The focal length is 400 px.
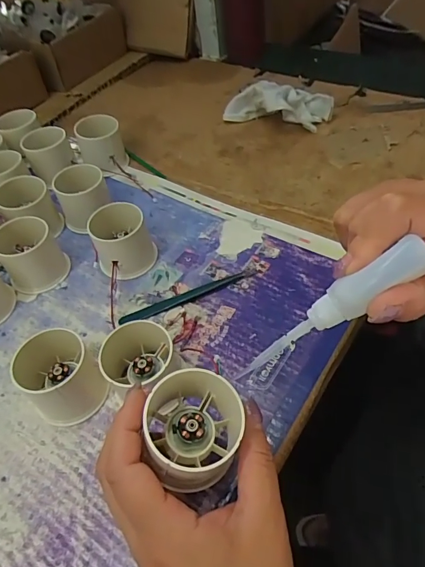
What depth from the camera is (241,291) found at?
0.353 metres

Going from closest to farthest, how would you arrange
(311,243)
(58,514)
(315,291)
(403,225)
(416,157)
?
(403,225), (58,514), (315,291), (311,243), (416,157)

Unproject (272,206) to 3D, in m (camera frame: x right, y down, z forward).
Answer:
(0.063, -0.082, 0.423)

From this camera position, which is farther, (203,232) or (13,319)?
(203,232)

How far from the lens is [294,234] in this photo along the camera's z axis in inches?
15.36

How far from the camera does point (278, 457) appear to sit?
0.264 meters

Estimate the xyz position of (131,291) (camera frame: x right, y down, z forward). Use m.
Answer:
(-0.075, 0.008, 0.367)

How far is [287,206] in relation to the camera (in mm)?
418

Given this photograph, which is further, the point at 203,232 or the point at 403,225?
the point at 203,232

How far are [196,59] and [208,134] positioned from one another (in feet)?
0.788

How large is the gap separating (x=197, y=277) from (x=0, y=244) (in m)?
0.192

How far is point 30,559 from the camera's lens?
0.238 m

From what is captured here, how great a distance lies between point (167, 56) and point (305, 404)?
2.133 feet

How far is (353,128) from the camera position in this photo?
498 millimetres

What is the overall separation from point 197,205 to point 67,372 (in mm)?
229

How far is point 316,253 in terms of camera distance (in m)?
0.373

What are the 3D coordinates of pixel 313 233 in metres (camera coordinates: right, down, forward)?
(0.099, -0.049, 0.389)

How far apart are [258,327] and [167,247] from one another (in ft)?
0.428

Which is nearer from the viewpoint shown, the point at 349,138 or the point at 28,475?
the point at 28,475

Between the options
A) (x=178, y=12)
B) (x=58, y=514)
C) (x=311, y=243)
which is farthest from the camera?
(x=178, y=12)

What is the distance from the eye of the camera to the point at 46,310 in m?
0.361

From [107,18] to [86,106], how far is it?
188 mm

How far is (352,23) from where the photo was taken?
0.983m
